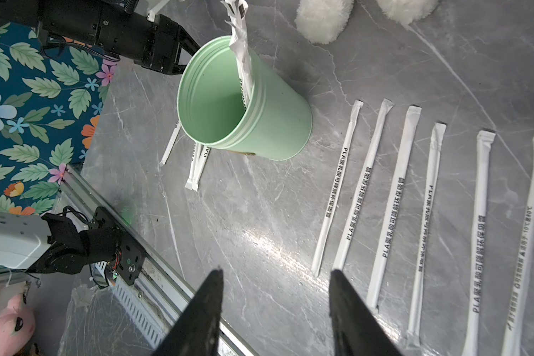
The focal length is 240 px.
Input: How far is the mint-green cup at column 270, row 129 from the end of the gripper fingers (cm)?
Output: 17.7 cm
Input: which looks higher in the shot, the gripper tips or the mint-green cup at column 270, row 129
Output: the mint-green cup at column 270, row 129
